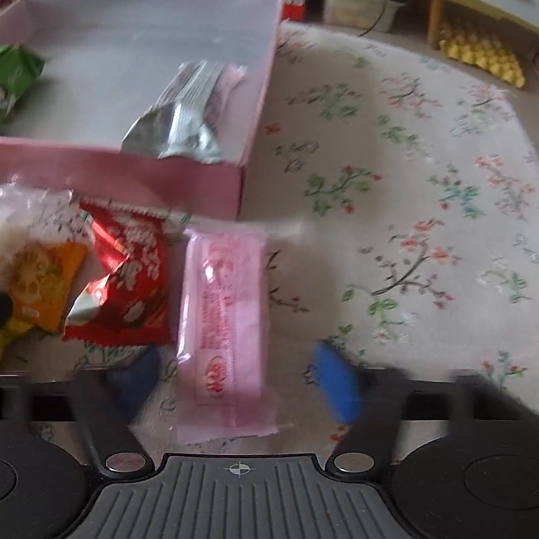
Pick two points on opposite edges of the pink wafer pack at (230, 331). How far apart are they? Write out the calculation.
Physical size ≈ 3.6 cm
Edge pixels: (177, 334), (268, 329)
Size in the image = sqrt((268 - 177)^2 + (334 - 329)^2) = 91 px
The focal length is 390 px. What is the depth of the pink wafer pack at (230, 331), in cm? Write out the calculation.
Depth = focal length * physical size / size in the image = 390 * 3.6 / 91 = 15.4 cm
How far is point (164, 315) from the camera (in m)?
0.17
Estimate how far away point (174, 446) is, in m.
0.15
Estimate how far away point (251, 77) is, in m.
0.26
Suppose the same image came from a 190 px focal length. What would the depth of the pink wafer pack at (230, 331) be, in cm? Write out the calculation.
Depth = focal length * physical size / size in the image = 190 * 3.6 / 91 = 7.5 cm
